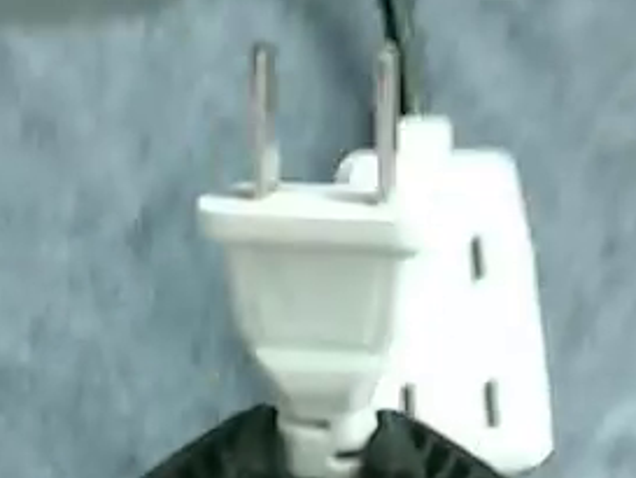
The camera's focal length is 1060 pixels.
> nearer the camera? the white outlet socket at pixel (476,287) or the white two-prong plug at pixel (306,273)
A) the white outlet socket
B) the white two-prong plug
B) the white two-prong plug
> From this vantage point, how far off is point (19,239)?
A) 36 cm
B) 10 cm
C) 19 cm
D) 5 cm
C) 19 cm
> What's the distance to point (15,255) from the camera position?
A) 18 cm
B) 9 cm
A) 18 cm
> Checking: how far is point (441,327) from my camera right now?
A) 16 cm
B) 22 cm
A) 16 cm
